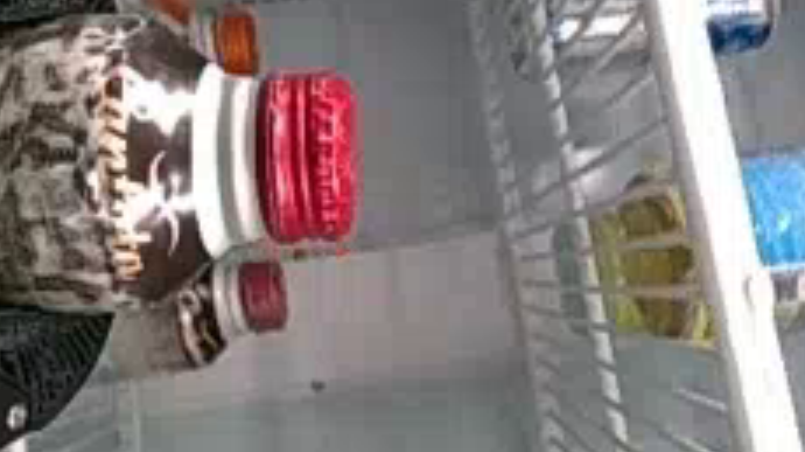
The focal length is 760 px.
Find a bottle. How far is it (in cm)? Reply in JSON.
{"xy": [36, 166], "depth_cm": 14.2}
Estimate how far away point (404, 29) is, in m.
0.56
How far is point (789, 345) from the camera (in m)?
0.53
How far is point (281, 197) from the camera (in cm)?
16.3
